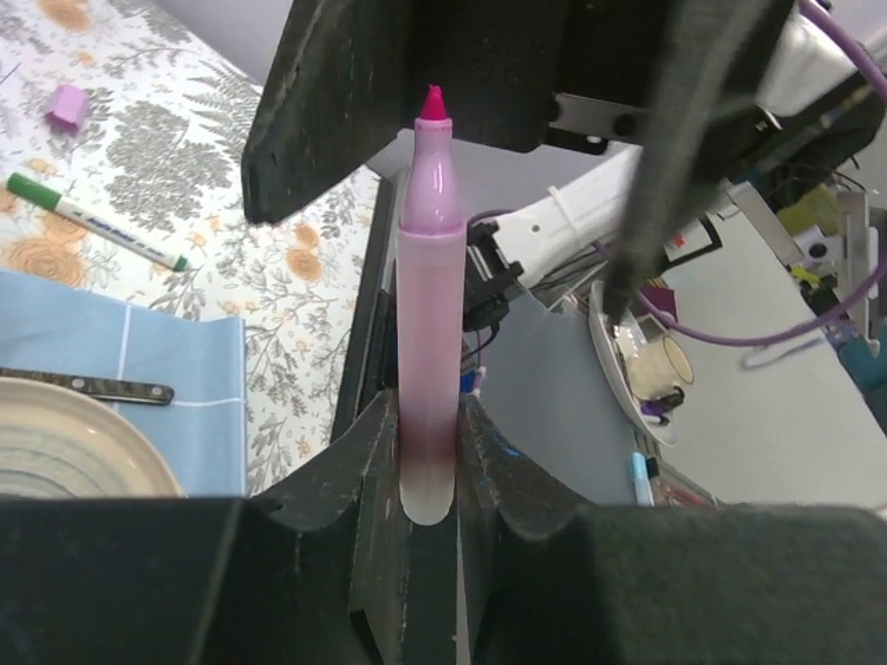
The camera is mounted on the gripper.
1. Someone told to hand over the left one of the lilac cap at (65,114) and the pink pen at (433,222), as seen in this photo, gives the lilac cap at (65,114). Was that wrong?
No.
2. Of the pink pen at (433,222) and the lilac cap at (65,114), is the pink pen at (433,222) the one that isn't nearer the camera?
No.
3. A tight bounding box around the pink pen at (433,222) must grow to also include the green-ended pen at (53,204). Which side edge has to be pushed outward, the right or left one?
Left.
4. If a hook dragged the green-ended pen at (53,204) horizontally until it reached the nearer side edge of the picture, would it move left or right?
Left.
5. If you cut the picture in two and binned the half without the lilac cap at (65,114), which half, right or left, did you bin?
Right.
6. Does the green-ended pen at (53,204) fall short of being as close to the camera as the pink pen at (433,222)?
Yes.
